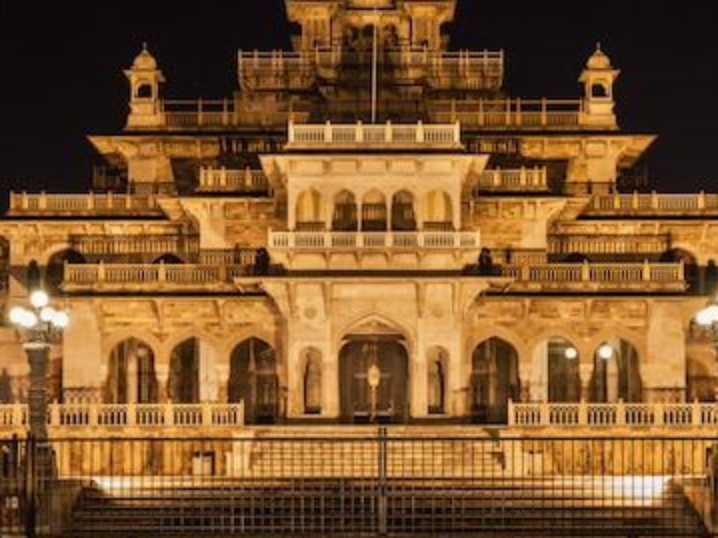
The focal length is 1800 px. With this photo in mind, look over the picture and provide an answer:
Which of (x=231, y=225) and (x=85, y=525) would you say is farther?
(x=231, y=225)

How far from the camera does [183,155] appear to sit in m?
62.9

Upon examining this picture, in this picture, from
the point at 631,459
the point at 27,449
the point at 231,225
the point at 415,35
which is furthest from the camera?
the point at 415,35

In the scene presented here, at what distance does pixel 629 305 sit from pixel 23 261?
20762 millimetres

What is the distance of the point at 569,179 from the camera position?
6230 centimetres

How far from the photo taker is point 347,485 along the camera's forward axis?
119ft

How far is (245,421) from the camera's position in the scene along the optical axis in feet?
170

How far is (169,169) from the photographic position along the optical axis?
62997 mm

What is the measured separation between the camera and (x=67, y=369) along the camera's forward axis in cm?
5324

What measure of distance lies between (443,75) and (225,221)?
40.9 feet

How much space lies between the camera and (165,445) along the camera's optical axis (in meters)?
46.2

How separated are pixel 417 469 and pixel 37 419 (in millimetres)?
13241

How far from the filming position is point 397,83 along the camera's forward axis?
63.2 meters

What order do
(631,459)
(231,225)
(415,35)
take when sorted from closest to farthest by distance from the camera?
1. (631,459)
2. (231,225)
3. (415,35)

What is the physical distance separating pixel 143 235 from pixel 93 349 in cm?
781

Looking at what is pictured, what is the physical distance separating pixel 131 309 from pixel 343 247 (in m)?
7.07

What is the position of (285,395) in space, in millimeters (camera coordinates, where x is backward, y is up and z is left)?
(-51636, -3618, 2125)

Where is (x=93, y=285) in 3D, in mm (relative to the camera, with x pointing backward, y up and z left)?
(-53313, -473, 7883)

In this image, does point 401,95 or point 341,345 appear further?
point 401,95

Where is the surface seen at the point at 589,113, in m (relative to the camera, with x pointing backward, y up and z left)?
(-63.97, 5.56, -8.20)

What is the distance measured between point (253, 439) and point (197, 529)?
10.4 meters

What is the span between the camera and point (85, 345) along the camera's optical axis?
175 ft

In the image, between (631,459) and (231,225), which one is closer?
(631,459)
